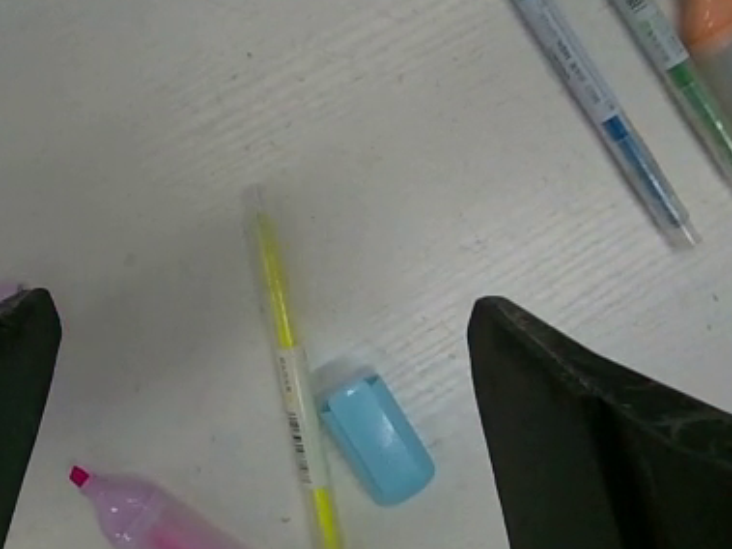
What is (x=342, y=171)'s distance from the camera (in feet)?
0.833

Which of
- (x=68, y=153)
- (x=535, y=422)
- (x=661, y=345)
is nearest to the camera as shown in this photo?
(x=535, y=422)

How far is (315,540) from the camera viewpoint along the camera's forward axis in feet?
0.878

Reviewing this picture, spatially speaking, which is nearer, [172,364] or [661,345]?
[172,364]

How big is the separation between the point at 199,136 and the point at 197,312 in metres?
0.059

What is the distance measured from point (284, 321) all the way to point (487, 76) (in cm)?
10.7

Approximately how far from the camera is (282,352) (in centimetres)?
25.3

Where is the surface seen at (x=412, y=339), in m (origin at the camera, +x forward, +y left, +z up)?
(0.264, -0.015, -0.022)

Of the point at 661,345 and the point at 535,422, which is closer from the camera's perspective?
the point at 535,422

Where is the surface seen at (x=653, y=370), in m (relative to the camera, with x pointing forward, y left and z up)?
(0.276, -0.099, -0.033)

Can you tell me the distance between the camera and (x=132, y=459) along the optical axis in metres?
0.256

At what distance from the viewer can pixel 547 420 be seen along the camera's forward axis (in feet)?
0.362

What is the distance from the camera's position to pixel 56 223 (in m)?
0.243

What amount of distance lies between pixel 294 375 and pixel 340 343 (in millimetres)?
20

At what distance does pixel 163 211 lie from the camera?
24.8 cm

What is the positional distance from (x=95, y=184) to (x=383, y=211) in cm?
9.7

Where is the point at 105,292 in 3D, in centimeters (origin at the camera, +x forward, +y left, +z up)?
(24.8, 8.8, -0.6)

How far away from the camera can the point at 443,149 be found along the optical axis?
25.8 centimetres

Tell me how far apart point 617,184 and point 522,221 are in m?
0.035

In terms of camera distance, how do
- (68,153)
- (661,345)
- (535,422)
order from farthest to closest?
(661,345), (68,153), (535,422)

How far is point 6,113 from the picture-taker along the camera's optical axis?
0.778 feet
